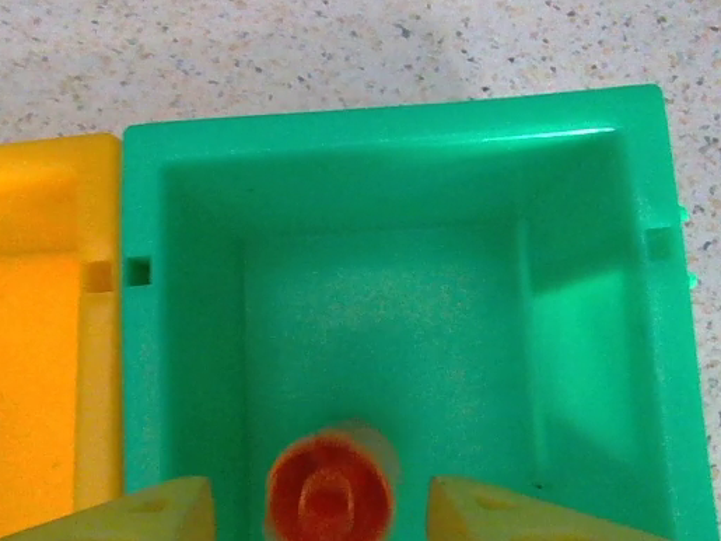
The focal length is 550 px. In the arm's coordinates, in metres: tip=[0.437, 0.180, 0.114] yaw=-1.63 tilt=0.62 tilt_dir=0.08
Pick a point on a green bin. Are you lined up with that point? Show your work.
Green bin: pixel (392, 118)
Going straight down, the gripper lands at: (347, 444)
Offset right in the image ≈ 0.015 m
Offset up in the image ≈ 0.078 m
Image right, in the arm's axes = (cos(yaw), sin(yaw)) = (cos(-1.63), sin(-1.63)) = (-0.059, -0.998)
Image up, in the arm's axes = (-sin(yaw), cos(yaw)) = (0.998, -0.059)
Move = offset right * image right + offset up * image up = 0.015 * (-0.059, -0.998) + 0.078 * (0.998, -0.059) = (0.077, -0.020) m
Target = tip + move = (0.437, 0.180) + (0.077, -0.020) = (0.514, 0.160) m
Length of the move = sqrt(0.077^2 + (-0.020)^2) = 0.080 m
Lined up (within 0.02 m)? 0.080 >= 0.02, so no
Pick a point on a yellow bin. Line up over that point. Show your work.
Yellow bin: pixel (3, 323)
Going straight down, the gripper lands at: (347, 444)
Offset right in the image ≈ -0.129 m
Offset up in the image ≈ 0.044 m
Image right, in the arm's axes = (cos(yaw), sin(yaw)) = (cos(-1.63), sin(-1.63)) = (-0.059, -0.998)
Image up, in the arm's axes = (-sin(yaw), cos(yaw)) = (0.998, -0.059)
Move = offset right * image right + offset up * image up = -0.129 * (-0.059, -0.998) + 0.044 * (0.998, -0.059) = (0.052, 0.126) m
Target = tip + move = (0.437, 0.180) + (0.052, 0.126) = (0.489, 0.306) m
Length of the move = sqrt(0.052^2 + 0.126^2) = 0.136 m
Lined up before moving (within 0.02 m)? 0.136 >= 0.02, so no
